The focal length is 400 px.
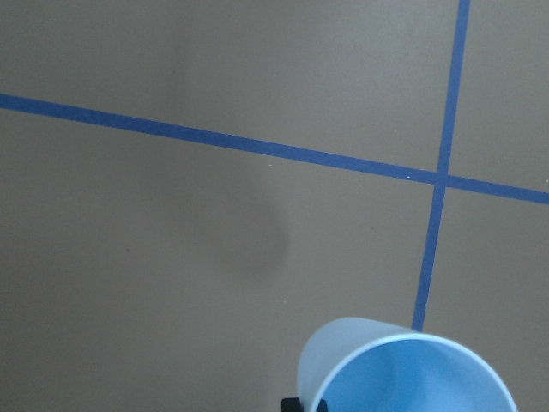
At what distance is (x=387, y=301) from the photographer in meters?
0.324

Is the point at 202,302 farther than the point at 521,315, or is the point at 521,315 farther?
the point at 521,315

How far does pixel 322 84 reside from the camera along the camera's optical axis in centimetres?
30.9

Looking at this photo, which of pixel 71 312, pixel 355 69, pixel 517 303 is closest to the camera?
pixel 71 312

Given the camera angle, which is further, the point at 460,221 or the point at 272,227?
the point at 460,221

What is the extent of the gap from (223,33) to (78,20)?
0.102m

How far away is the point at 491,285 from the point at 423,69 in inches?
7.46

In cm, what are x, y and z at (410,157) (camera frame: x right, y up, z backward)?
(11.0, 4.1, -32.2)

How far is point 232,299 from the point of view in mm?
305

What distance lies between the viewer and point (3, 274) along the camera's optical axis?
0.278 metres

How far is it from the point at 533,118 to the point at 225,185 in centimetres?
26.7

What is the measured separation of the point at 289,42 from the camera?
0.304 m

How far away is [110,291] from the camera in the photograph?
290 millimetres

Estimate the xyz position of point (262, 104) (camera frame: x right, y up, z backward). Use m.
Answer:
(-0.009, 0.079, -0.303)

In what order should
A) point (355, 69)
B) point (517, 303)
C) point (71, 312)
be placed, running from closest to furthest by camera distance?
point (71, 312)
point (355, 69)
point (517, 303)

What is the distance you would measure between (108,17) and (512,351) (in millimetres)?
420

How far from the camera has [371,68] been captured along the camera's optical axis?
12.39 inches

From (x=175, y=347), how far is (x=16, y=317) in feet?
0.370

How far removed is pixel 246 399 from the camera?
30.9cm

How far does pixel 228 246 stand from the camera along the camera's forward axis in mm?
303

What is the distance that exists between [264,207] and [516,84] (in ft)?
0.779

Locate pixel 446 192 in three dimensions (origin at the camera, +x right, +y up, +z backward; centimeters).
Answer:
(14.2, 1.2, -32.8)
